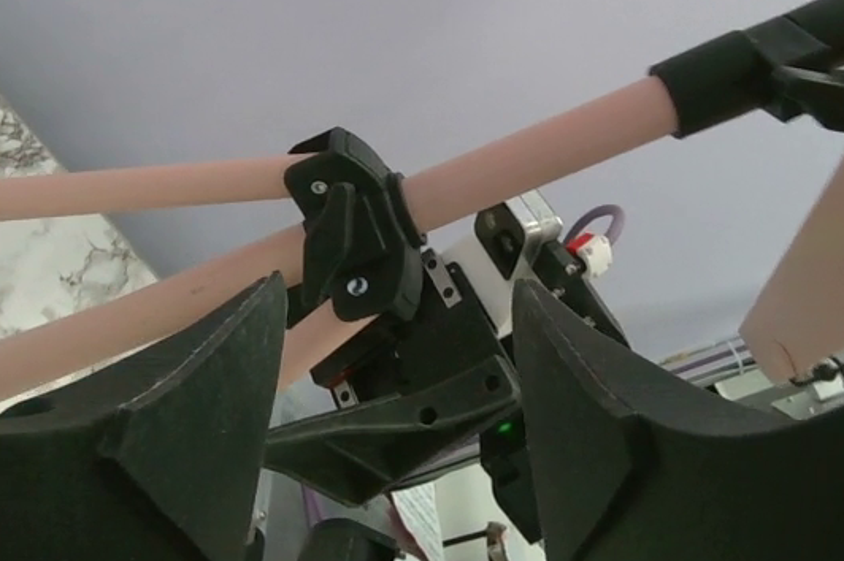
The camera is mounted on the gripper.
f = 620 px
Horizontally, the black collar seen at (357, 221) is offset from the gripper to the left.
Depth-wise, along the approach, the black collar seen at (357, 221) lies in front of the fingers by 3cm.
